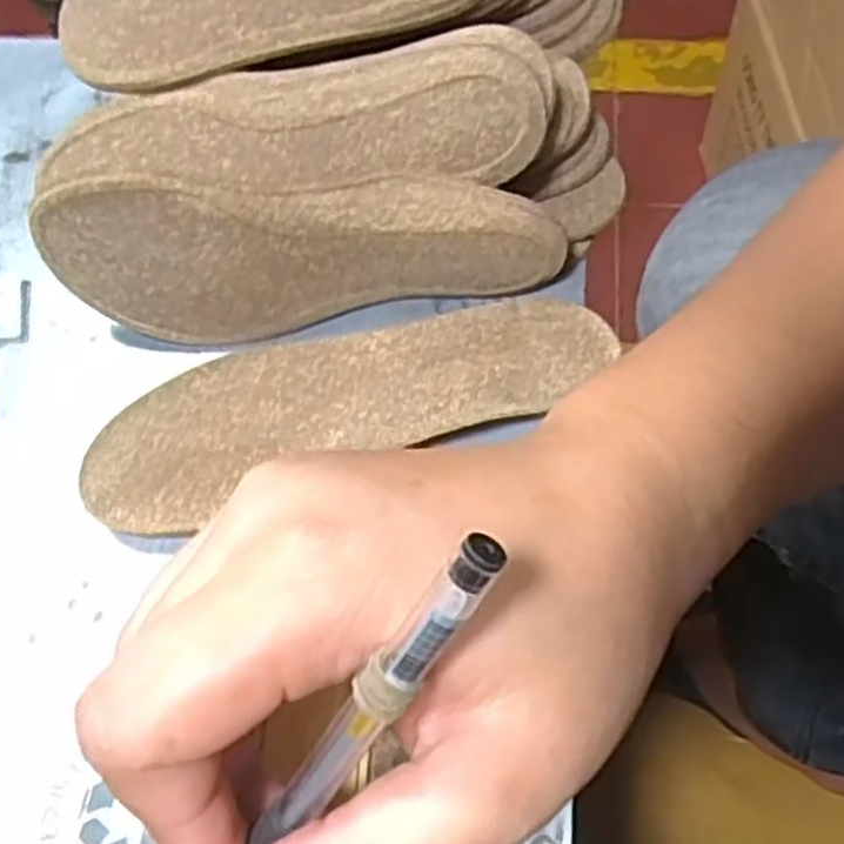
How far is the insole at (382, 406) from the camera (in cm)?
42.2
